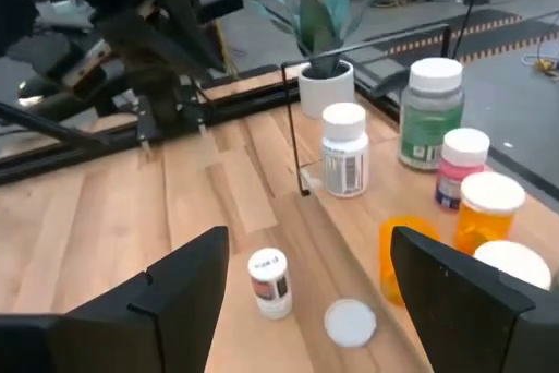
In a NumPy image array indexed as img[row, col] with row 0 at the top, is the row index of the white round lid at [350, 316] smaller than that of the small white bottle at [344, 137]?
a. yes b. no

b. no

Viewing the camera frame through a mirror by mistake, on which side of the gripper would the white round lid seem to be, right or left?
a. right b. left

b. left

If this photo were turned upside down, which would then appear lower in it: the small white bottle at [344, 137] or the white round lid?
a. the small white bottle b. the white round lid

a. the small white bottle

